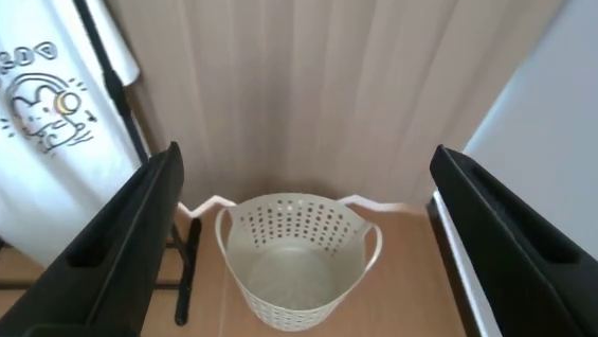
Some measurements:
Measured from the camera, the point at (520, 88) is 972 mm away.
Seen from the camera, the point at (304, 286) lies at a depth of 1188 mm.
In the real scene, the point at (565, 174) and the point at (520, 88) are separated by 275 mm, point to point.
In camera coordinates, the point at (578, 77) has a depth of 801 mm.
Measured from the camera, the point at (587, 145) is 776 mm away.
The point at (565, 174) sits 829 mm from the camera.
